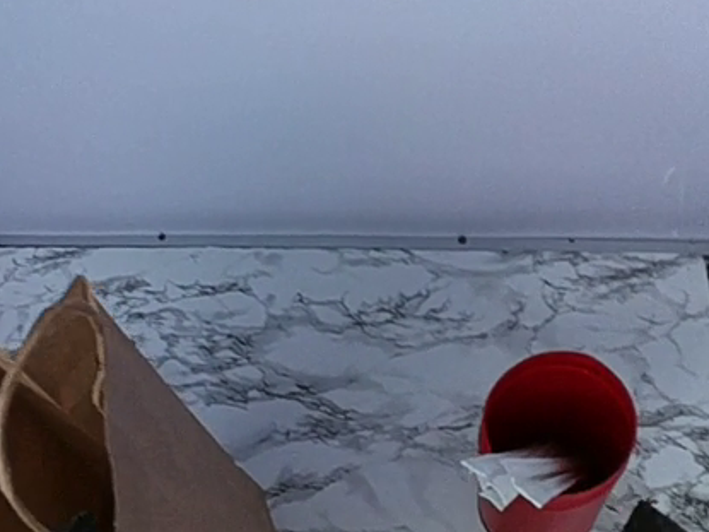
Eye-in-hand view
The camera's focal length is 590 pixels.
Along the viewing direction, how far away is the spot at pixel (660, 77)? Give it in centimeters.
49.9
Along the viewing direction, how far away is the spot at pixel (246, 202)? Give it in centimeters.
73.2
Along the viewing direction, how far away is the spot at pixel (675, 218)? Give it in centimeters.
61.7
Along the viewing direction, how far away is the spot at pixel (612, 33)? Give it in centimeters.
47.8
